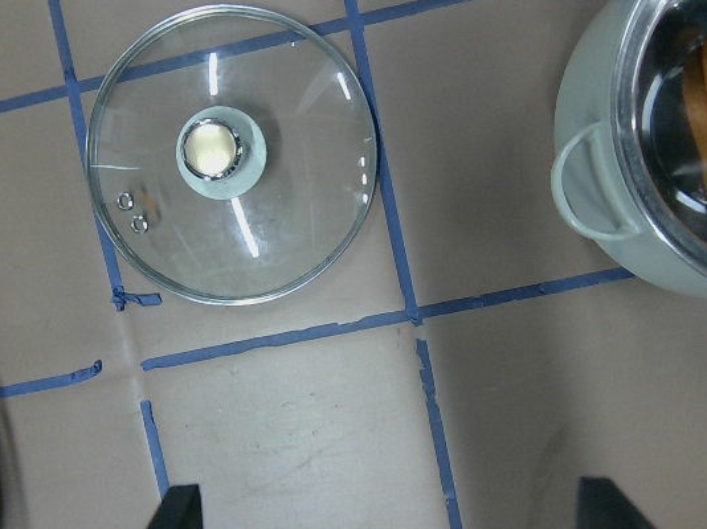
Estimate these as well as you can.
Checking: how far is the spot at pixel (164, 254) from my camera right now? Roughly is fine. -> 0.51 metres
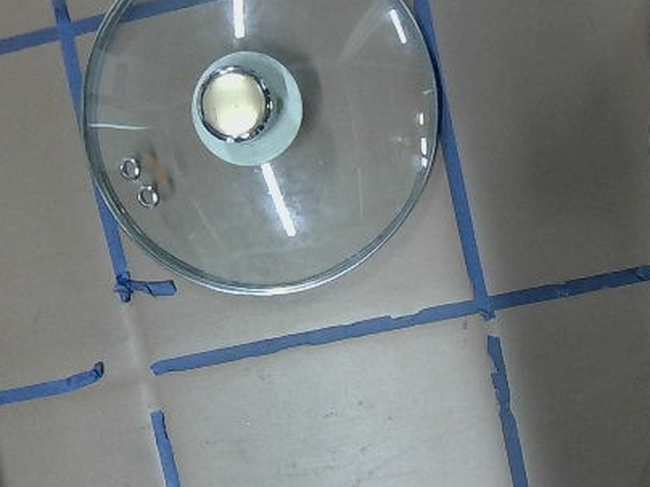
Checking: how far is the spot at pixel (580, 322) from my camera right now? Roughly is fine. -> 0.48 metres
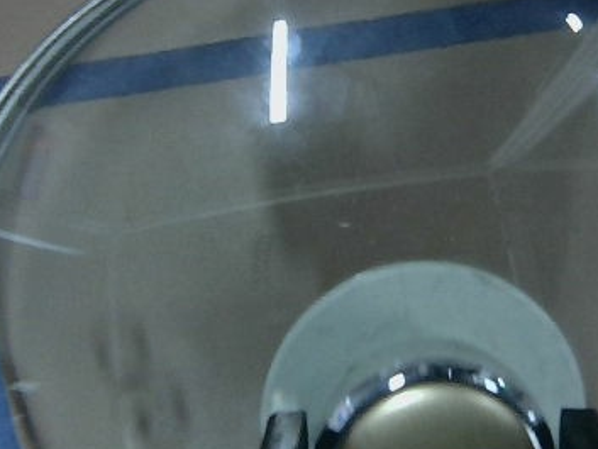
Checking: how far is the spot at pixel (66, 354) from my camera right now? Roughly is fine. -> 0.23 metres
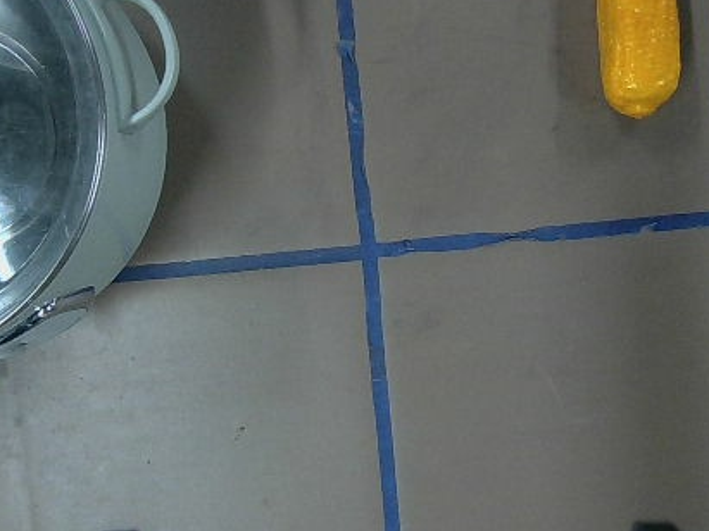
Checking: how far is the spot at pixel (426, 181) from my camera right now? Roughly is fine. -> 0.51 metres
